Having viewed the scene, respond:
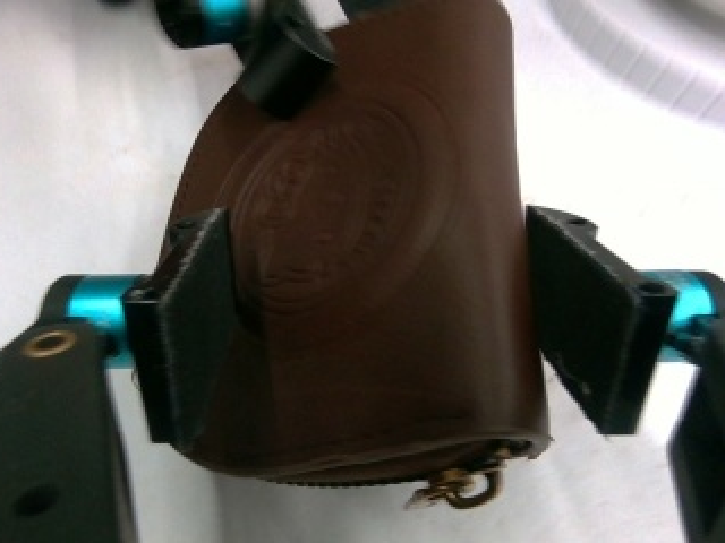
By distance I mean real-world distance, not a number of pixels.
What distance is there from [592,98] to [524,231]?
0.418 ft

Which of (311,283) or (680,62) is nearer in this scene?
(311,283)

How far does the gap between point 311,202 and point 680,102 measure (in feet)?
0.544

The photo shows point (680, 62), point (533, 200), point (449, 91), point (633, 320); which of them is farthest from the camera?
point (680, 62)

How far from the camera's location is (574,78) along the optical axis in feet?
0.639

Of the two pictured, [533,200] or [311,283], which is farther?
[533,200]

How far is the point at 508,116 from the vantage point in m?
0.092

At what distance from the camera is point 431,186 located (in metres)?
0.082

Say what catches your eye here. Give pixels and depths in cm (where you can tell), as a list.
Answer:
- pouch (356, 281): 8.2 cm
- brass clasp (458, 489)

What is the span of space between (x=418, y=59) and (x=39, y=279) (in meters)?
0.115

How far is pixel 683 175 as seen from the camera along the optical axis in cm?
17.2

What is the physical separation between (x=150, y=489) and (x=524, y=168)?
0.475 feet

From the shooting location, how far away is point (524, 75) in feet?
0.634

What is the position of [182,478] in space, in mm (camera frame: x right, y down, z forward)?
(-41, 47, 110)

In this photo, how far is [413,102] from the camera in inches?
3.64

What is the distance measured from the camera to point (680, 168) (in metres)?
0.173

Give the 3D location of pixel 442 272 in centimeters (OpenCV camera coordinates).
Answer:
(1.2, 0.0, 7.8)

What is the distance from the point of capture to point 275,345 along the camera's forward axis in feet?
0.280
